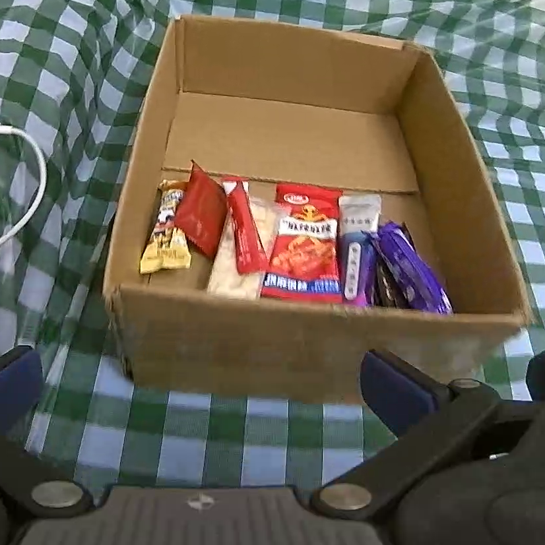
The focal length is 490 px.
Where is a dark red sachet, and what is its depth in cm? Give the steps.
Location: (202, 209)
Opposite edges: (179, 203), (226, 219)
Apparent span = √((226 - 179)² + (219 - 203)²) = 50 px
True span ≈ 4.2 cm
Distance = focal length · true span / apparent span = 490 · 4.2 / 50 = 41.2 cm
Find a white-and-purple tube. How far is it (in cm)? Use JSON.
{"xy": [357, 247], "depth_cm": 39.7}
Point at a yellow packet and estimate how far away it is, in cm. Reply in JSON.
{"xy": [164, 235], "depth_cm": 38.2}
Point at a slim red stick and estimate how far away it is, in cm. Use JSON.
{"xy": [245, 224], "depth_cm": 38.6}
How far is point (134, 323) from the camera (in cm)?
28.9
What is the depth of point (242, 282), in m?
0.363
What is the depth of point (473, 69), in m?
0.584
